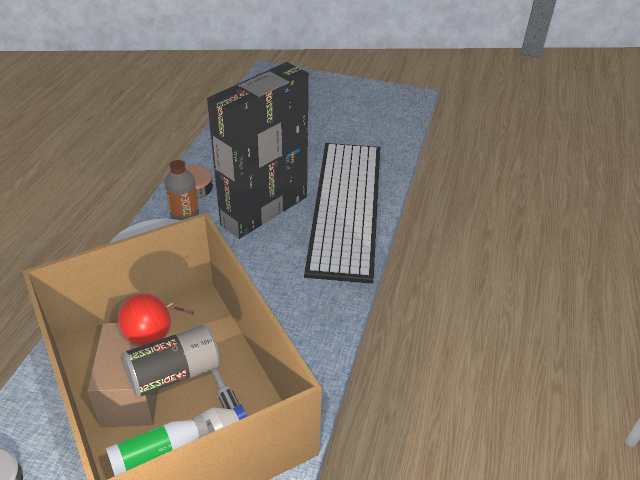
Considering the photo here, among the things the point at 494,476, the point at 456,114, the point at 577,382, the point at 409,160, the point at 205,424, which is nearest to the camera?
the point at 205,424

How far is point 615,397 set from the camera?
6.047 ft

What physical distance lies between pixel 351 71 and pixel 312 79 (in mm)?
1443

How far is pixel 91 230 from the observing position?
229.8cm

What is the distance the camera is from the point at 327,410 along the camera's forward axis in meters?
1.032

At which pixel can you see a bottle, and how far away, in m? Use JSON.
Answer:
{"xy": [181, 192], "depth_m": 1.298}

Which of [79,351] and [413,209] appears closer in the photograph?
[79,351]

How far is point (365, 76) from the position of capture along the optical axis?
3145 millimetres

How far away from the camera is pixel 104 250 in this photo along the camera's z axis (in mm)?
1048

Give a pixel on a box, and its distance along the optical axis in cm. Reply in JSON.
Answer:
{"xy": [260, 147], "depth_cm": 122.4}

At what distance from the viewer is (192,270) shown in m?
1.173

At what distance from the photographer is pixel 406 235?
2.319 m

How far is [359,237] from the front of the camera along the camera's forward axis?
1.305 m

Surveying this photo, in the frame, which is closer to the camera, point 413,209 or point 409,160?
point 409,160

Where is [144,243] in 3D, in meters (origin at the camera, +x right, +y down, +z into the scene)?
(-0.288, 0.006, 1.080)

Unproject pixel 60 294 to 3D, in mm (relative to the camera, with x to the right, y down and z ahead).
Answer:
(-417, 88, 1059)

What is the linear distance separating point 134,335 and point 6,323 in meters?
1.245

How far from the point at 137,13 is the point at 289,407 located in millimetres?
2777

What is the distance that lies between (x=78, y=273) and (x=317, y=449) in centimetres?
46.6
